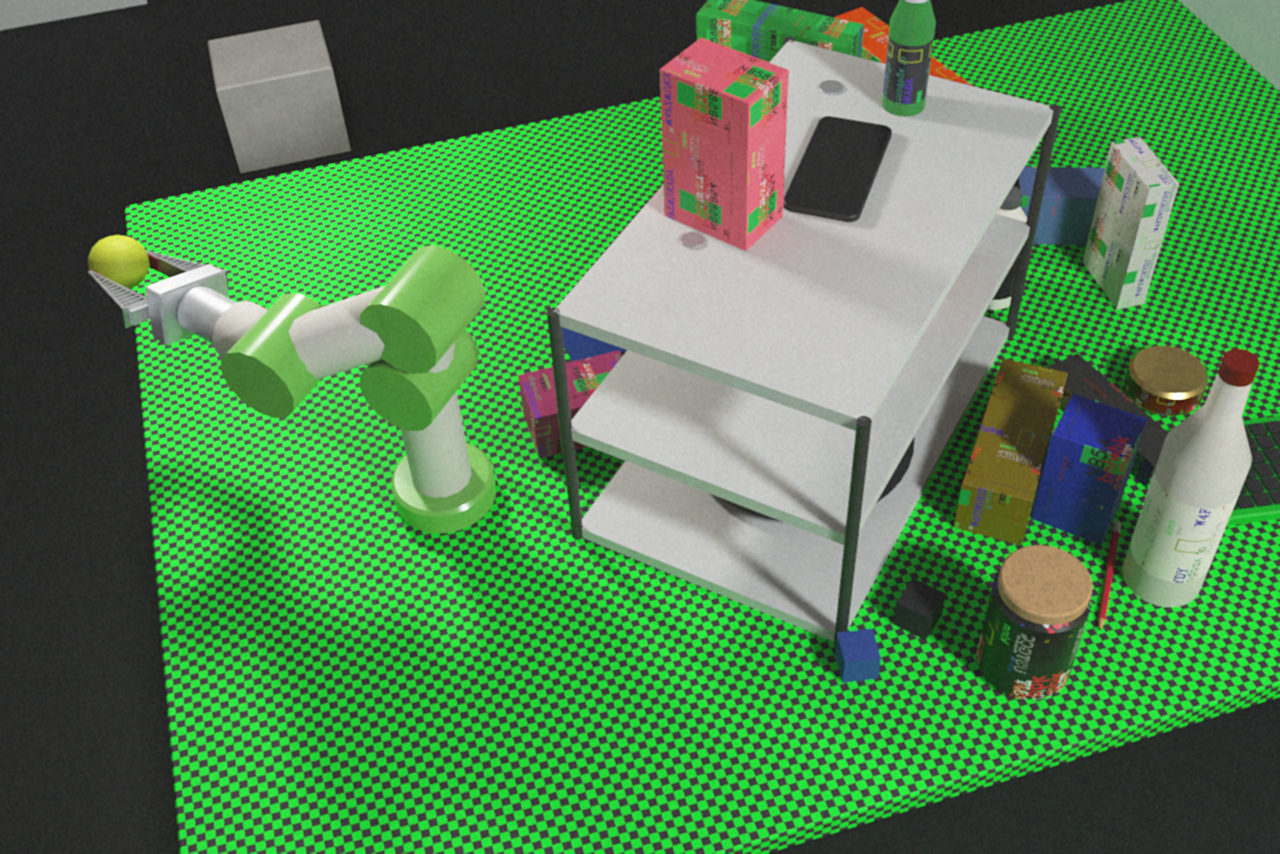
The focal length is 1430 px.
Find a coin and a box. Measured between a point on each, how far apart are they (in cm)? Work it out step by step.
Coin: pixel (692, 240), depth ≈ 133.2 cm
Box: pixel (1087, 468), depth ≈ 140.5 cm
Gap in the image plane ≈ 44.7 cm
Depth gap = 140.5 - 133.2 = 7.3 cm
Total distance = sqrt(gap in the image plane^2 + depth gap^2) = sqrt(44.7^2 + 7.3^2) = 45.3 cm
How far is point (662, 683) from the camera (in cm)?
137.2
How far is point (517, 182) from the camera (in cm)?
193.0
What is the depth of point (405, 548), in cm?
149.9
